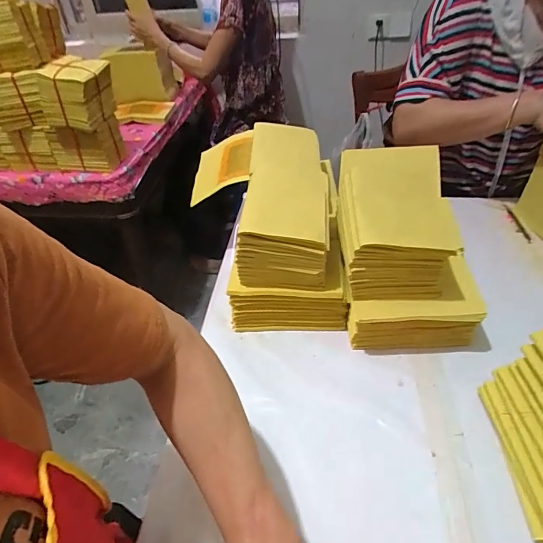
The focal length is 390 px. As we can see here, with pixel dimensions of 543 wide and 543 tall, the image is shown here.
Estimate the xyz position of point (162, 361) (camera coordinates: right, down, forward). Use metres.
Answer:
(-0.084, 0.069, 0.302)

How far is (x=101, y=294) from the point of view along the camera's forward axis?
264mm

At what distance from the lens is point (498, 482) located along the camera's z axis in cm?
40.7

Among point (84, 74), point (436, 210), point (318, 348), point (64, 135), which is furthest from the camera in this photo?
point (64, 135)

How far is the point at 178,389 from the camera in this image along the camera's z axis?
0.311 m

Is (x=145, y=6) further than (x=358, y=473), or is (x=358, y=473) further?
(x=145, y=6)

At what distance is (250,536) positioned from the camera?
0.279 metres

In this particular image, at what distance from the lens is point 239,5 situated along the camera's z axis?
4.156 ft

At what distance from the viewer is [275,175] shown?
79.9 cm

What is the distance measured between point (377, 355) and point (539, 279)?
32.9 cm

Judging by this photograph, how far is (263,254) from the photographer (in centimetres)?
51.0

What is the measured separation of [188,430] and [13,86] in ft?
3.769

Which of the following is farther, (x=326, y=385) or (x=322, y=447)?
(x=326, y=385)

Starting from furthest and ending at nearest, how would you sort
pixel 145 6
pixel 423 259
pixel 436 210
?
pixel 145 6 → pixel 436 210 → pixel 423 259

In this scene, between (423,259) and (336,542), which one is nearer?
(336,542)

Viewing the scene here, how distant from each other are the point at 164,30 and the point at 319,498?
165.7 cm

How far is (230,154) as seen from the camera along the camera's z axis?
0.709m

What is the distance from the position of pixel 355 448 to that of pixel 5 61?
1239 millimetres

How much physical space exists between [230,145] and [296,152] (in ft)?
0.421

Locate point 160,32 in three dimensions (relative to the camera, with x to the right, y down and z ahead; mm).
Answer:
(-405, -867, 1426)

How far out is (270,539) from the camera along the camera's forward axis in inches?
11.00

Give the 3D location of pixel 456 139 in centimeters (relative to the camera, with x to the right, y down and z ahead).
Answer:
(34.6, -24.6, 73.2)

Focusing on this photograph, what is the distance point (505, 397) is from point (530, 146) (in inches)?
25.80
